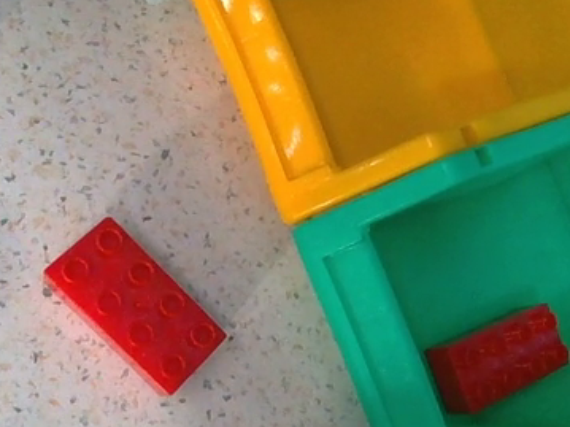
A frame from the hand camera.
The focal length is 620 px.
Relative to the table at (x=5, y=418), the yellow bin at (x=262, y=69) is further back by 3 cm.
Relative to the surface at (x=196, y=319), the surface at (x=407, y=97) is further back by 9 cm.
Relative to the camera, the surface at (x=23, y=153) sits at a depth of 25 cm.
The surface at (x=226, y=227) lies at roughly 27 cm from the camera.
